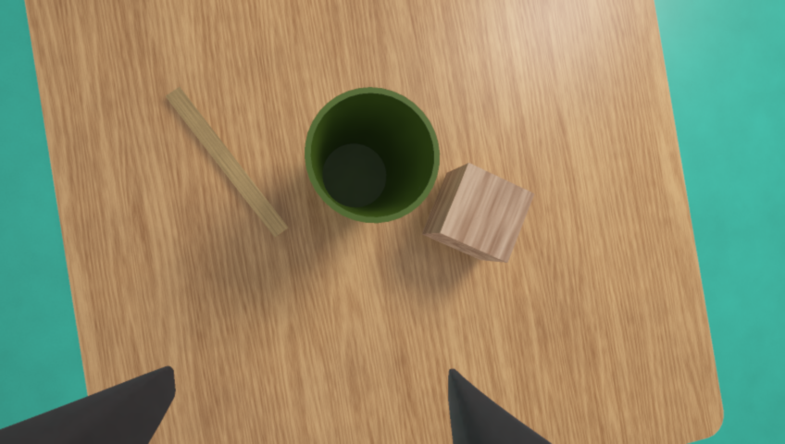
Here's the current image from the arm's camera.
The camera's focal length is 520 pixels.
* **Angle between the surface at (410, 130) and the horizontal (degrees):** 83
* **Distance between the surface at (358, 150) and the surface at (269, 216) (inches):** 2.8
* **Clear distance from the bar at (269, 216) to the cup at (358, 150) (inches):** 1.2
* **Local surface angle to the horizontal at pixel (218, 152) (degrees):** 0
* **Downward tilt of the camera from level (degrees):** 79
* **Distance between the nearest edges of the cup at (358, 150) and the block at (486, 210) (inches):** 1.1
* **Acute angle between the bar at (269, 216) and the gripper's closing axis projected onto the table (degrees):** 52
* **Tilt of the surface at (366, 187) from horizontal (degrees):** 0
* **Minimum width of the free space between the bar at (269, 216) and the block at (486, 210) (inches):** 3.5
